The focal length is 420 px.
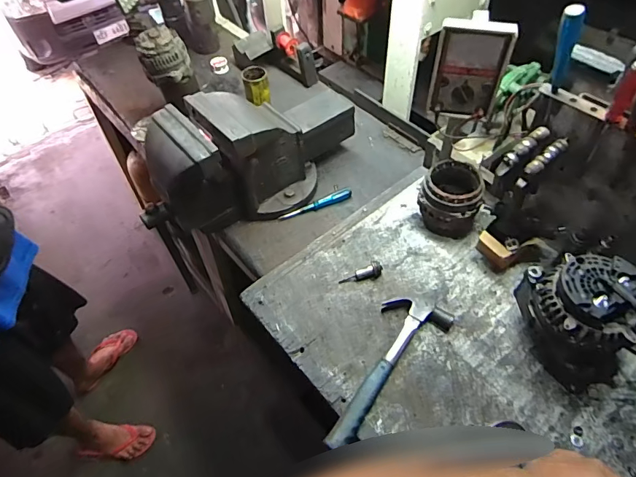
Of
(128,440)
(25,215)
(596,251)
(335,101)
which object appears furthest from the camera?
(25,215)

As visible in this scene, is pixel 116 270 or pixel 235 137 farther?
pixel 116 270

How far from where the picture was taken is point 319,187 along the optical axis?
1113mm

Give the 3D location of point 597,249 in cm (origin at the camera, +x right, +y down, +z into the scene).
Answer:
(52.6, 2.1, 78.7)

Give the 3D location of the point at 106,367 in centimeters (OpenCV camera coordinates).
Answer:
(-83.9, 51.5, 166.3)

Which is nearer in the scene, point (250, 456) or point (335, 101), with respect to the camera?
point (335, 101)

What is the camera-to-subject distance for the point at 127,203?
2.334 metres

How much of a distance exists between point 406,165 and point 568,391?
692 mm

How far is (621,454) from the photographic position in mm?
668

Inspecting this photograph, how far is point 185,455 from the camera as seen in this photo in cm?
149.2

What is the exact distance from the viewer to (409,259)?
0.932 metres

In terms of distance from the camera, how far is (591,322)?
2.080 ft

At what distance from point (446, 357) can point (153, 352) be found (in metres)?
1.353

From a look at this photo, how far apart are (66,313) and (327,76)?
4.274ft

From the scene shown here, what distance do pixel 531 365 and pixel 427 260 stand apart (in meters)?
0.284

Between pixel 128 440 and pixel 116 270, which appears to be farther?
pixel 116 270

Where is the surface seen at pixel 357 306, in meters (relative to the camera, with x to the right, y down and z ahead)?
(0.082, 0.140, 0.860)

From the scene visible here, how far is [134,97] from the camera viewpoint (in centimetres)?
145.2

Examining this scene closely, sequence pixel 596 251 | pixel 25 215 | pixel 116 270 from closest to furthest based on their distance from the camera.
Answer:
pixel 596 251 < pixel 116 270 < pixel 25 215

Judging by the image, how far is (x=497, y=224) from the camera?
86.6 cm

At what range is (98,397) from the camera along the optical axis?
63.40 inches

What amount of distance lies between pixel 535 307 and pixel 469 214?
0.246 m

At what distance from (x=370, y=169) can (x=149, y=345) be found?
1.232 m
